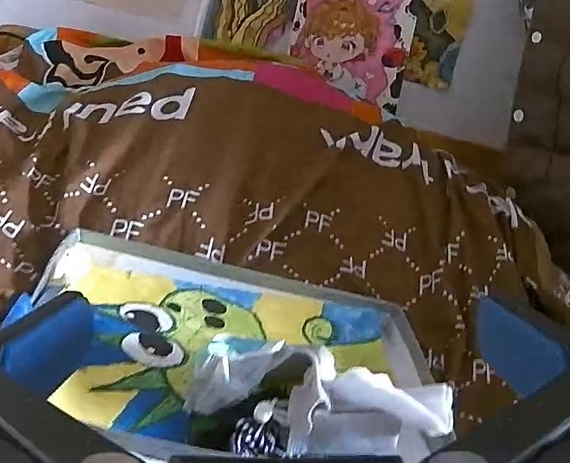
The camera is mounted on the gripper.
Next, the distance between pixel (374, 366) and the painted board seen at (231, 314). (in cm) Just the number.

15.4

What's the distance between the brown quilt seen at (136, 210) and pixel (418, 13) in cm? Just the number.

81.3

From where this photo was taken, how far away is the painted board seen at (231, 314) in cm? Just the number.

59.8

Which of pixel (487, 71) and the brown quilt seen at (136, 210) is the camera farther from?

pixel (487, 71)

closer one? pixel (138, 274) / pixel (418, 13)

pixel (138, 274)

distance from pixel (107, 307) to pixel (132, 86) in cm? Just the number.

38.2

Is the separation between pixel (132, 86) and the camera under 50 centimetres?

nope

